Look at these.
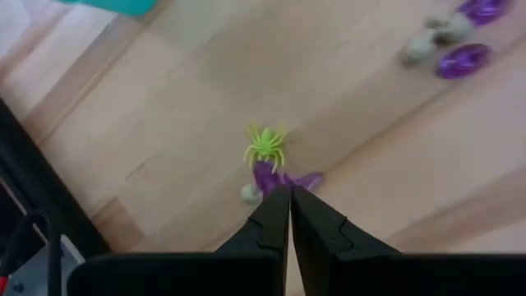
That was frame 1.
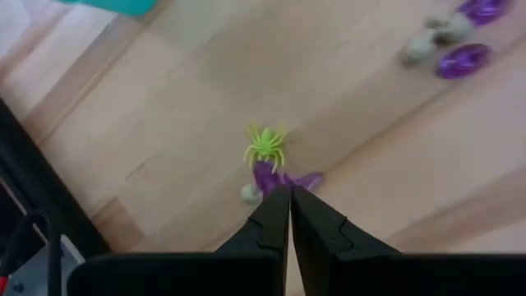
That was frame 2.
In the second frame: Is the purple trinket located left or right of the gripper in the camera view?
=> right
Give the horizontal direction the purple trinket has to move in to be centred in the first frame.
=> left
